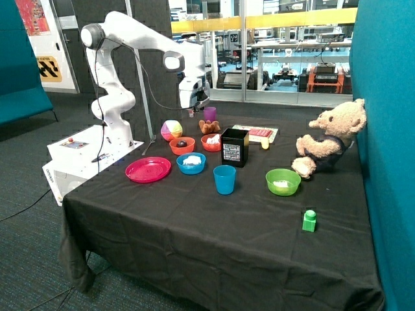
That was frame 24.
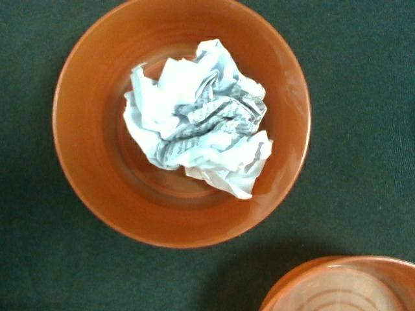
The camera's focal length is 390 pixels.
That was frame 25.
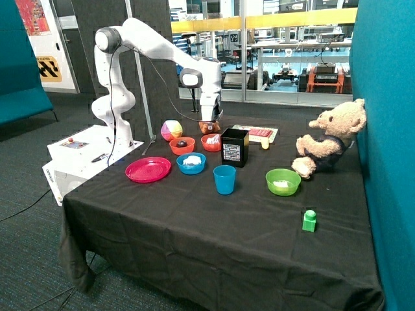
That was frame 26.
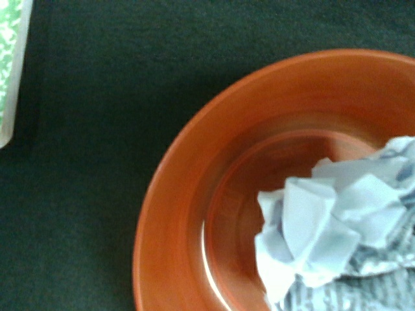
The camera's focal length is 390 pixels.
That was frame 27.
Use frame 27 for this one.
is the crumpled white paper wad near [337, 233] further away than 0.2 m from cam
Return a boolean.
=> false
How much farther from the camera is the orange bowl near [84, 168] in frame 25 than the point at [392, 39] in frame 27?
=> 0.037 m
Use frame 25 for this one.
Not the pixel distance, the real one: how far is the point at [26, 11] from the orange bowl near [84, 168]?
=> 0.106 m
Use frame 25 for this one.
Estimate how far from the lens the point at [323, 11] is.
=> 0.227 m
